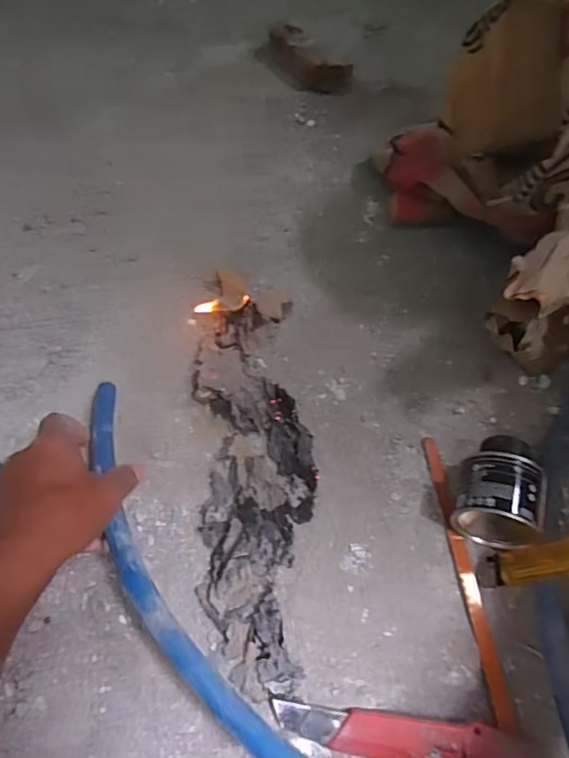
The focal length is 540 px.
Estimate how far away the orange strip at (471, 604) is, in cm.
41.1
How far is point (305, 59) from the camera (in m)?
0.840
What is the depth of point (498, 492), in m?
0.408
